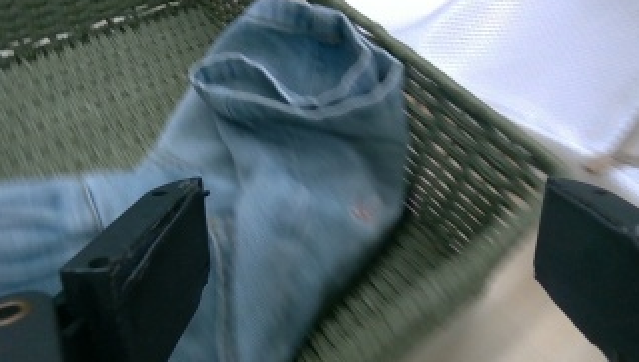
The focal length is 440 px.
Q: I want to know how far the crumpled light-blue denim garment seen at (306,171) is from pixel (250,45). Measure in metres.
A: 0.089m
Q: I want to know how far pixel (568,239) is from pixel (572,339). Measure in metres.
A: 0.219m
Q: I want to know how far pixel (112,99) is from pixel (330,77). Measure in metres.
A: 0.195m
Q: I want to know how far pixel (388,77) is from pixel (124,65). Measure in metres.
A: 0.247m
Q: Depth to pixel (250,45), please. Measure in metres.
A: 0.265m
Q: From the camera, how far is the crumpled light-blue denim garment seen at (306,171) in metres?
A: 0.239m
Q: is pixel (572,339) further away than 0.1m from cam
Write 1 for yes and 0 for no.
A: 1
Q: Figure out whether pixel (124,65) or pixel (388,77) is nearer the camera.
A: Pixel (388,77)
